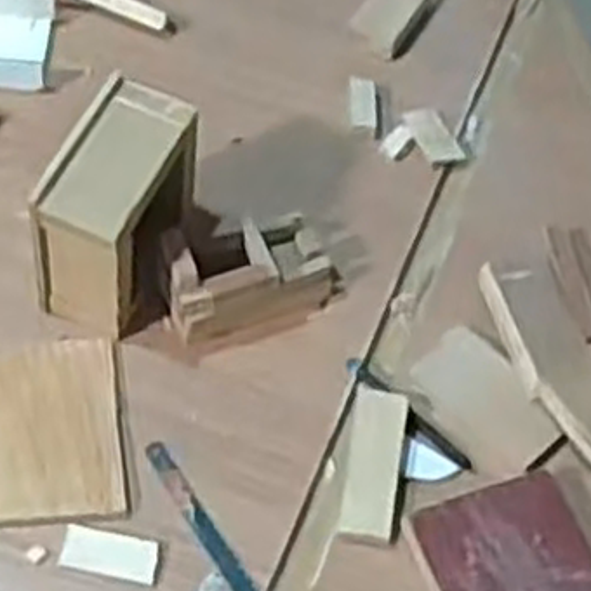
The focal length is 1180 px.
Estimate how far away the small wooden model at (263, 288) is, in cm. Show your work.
Edge pixels: (166, 300), (336, 266)
Real size ≈ 10.9 cm
Apparent size = sqrt((336 - 166)^2 + (300 - 266)^2) = 173 px
Depth = focal length * real size / apparent size = 1180 * 10.9 / 173 = 74.3 cm
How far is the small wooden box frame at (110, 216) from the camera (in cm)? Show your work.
Edge pixels: (161, 91), (51, 317)
Real size ≈ 15.3 cm
Apparent size = sqrt((161 - 51)^2 + (317 - 91)^2) = 251 px
Depth = focal length * real size / apparent size = 1180 * 15.3 / 251 = 71.9 cm
